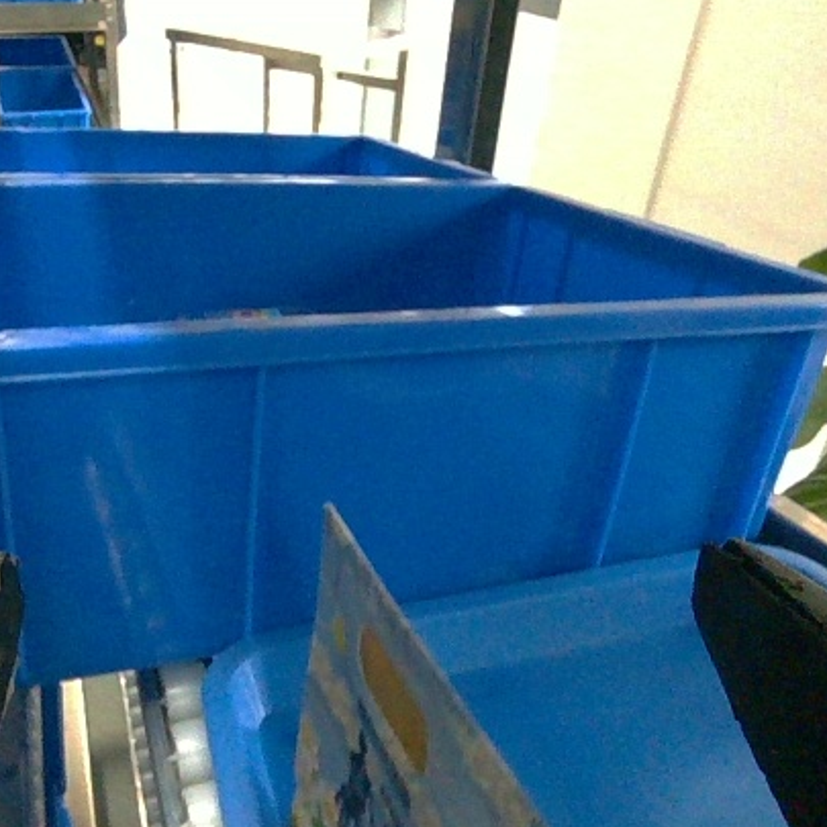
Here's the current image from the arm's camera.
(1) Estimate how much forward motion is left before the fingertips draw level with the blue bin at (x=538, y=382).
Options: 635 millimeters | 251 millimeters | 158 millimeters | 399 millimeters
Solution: 251 millimeters
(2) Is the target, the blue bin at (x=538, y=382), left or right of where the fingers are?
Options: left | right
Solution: right
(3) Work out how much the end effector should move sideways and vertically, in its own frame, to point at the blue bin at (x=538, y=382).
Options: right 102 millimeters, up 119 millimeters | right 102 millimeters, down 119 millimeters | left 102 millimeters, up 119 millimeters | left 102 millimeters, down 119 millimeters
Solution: right 102 millimeters, down 119 millimeters
